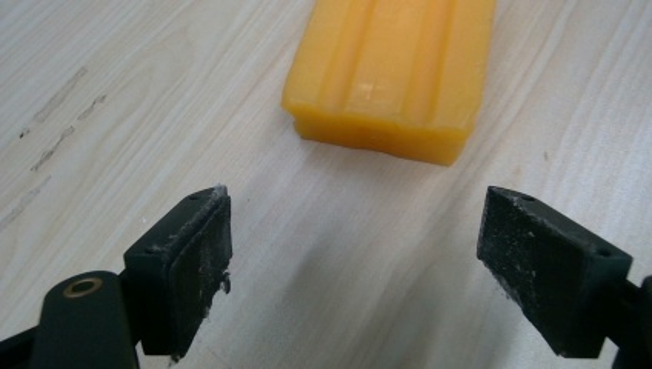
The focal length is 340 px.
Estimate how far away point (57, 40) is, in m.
0.202
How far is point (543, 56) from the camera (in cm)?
14.9
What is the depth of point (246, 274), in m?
0.138
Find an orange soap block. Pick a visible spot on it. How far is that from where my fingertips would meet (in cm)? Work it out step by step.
Where the fingertips would meet: pixel (354, 206), depth ≈ 11.4 cm
Orange soap block: pixel (386, 80), depth ≈ 12.1 cm
Ahead = object depth − fingertip depth = 12.1 − 11.4 = 0.7 cm
Right of the fingertips ≈ 1.2 cm
Down from the fingertips ≈ -4.5 cm
Distance = √(ahead² + right² + down²) = √(0.7² + 1.2² + (-4.5)²) = 4.7 cm
